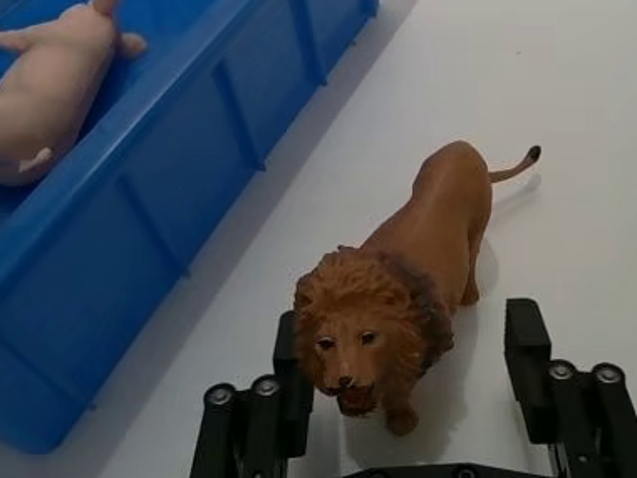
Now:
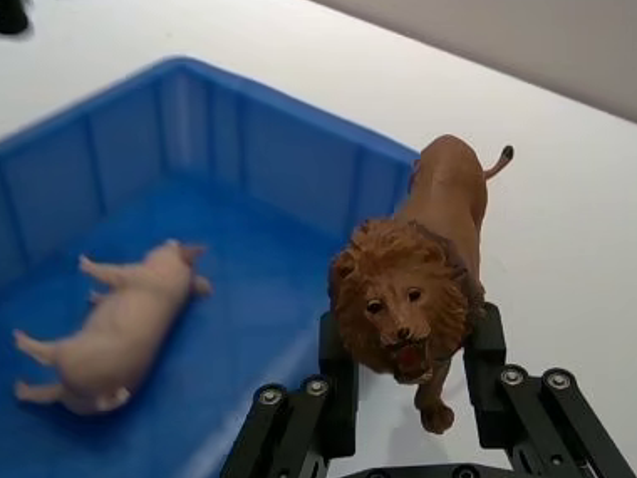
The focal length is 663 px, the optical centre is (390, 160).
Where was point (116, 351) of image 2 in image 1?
[25, 108]
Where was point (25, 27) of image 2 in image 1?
out of view
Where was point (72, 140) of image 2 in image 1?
out of view
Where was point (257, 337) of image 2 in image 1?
hidden
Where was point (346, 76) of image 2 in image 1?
out of view
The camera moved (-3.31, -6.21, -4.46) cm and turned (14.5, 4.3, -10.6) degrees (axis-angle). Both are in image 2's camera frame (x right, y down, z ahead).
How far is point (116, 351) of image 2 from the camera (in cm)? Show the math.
Match in image 1: (25, 108)
Lens distortion: small
Without the rotation = (25, 108) rotated by (-14.5, -4.3, 10.6) degrees = (-41, 203)
Disparity in x = -41 - 116 = -157 px
Pixels from centre = -41 - 390 = -431 px
Depth = (focal length · move right - pixels from centre · move ahead) / disparity = (663 · (-3.31) - (-431) · (-4.46)) / (-157) = (-2194.53 - 1922.26) / (-157) = -4116.79 / (-157) = 26.2 cm
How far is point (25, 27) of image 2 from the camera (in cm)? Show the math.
Match in image 1: out of view, so can't triangulate
Depth ≈ 16.1 cm
